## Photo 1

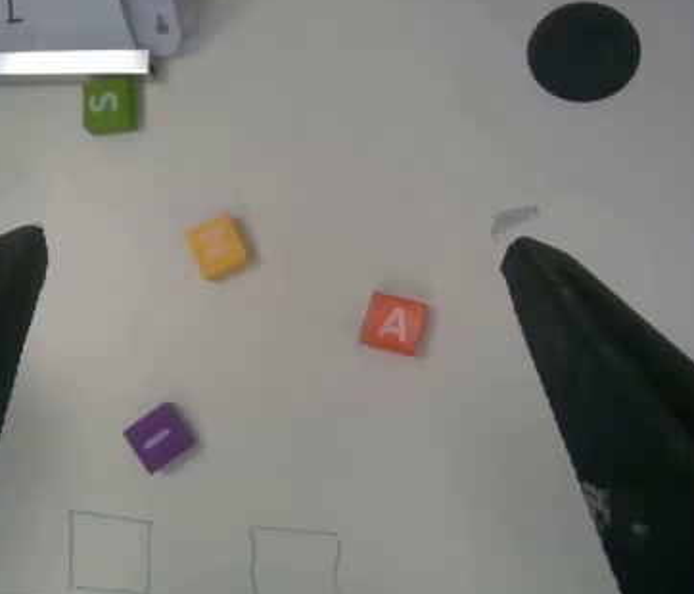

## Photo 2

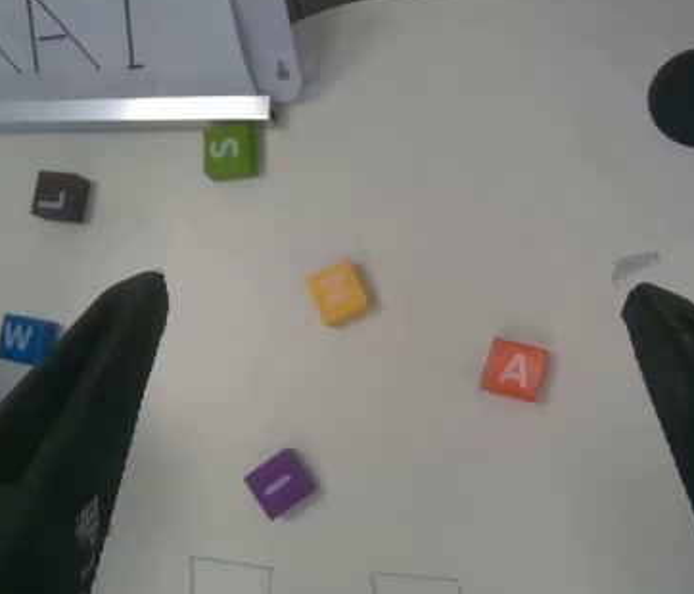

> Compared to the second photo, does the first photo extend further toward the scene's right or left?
right
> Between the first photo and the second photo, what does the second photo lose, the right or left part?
right
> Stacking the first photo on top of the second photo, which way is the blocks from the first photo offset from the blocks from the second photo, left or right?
left
